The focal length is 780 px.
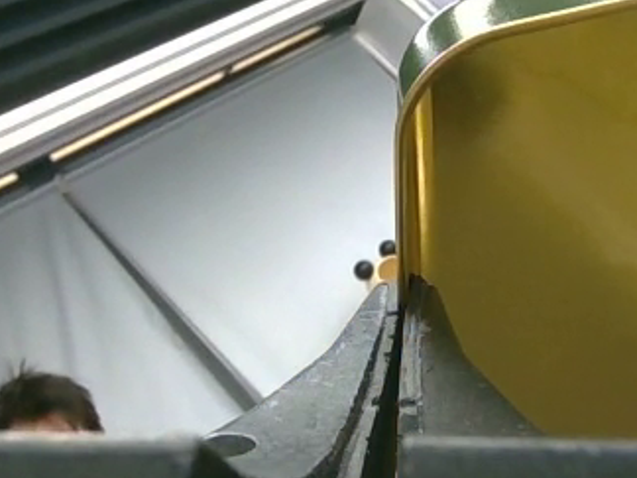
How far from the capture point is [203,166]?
5.030 meters

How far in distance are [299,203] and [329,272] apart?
49.5 cm

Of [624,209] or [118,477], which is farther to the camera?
[624,209]

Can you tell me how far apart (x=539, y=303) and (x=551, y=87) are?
48 mm

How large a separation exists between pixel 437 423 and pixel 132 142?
5240mm

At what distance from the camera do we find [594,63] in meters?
0.149

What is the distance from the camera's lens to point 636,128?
0.512 ft

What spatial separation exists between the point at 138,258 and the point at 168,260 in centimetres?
17.4

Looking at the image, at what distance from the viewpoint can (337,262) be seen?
15.489 ft

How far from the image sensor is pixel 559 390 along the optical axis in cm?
17.6

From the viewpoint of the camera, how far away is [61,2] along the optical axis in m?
3.441

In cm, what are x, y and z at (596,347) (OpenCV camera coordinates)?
(6.4, 2.5, 17.2)

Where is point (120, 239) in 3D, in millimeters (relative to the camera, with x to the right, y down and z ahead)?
(-1167, -7, 4866)

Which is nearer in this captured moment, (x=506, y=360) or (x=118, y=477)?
(x=118, y=477)

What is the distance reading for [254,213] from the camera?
4878 mm

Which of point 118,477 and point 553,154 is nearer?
point 118,477

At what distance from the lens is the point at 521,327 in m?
0.170

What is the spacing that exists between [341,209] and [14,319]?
1.928 m

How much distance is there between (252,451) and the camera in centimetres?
7.3

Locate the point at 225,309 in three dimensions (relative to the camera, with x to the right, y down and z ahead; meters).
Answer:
(-0.527, 0.407, 4.652)
